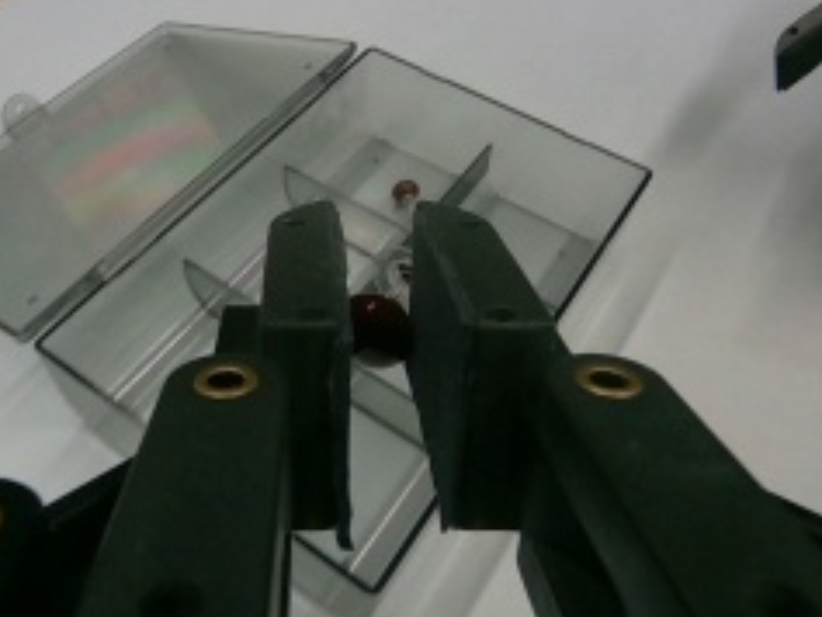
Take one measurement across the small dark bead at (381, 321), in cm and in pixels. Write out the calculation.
Real span ≈ 1.0 cm
Opposite edges: (381, 296), (381, 365)
Apparent span = 365 − 296 = 69 px
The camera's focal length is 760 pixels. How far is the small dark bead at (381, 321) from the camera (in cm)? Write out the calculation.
Depth = focal length × real span ÷ apparent span = 760 × 1.0 ÷ 69 = 11.0 cm
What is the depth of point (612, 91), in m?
0.37
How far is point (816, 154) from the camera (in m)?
0.34
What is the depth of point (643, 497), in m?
0.06
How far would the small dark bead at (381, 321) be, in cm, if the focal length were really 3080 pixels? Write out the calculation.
Depth = focal length × real span ÷ apparent span = 3080 × 1.0 ÷ 69 = 44.6 cm
